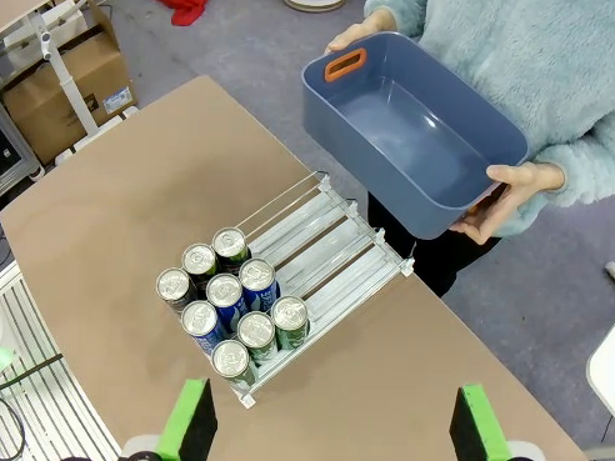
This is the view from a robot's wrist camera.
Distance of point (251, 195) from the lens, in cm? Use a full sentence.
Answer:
Along the camera's viewing axis, point (251, 195) is 87.1 centimetres out.
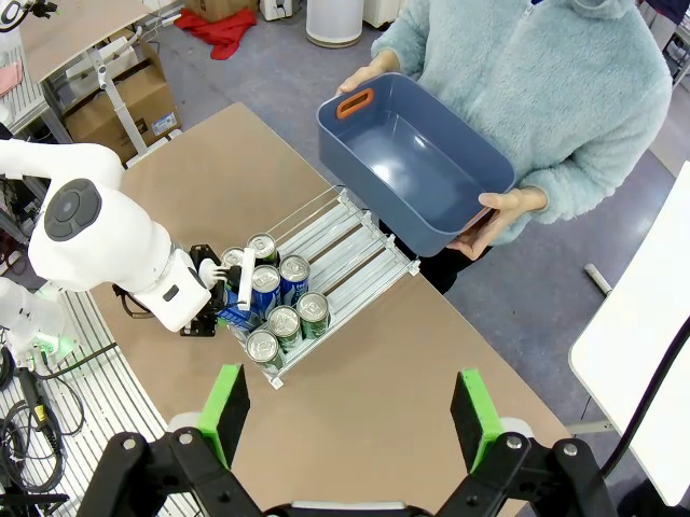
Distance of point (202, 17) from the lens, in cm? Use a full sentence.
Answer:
Along the camera's viewing axis, point (202, 17) is 246.4 centimetres out.
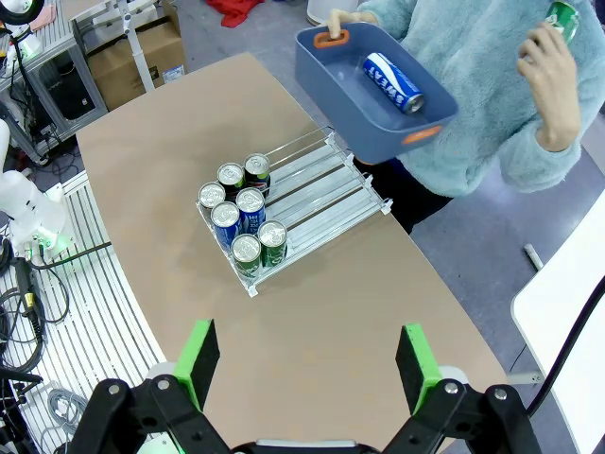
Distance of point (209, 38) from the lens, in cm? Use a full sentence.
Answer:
Along the camera's viewing axis, point (209, 38) is 222.1 centimetres out.
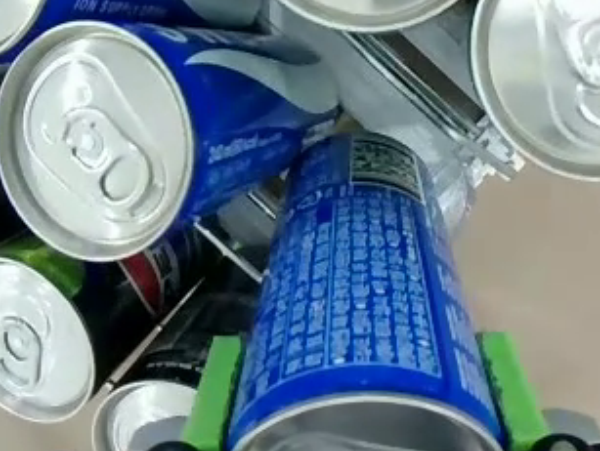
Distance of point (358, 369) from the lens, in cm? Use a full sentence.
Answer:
Along the camera's viewing axis, point (358, 369) is 10.7 centimetres out.
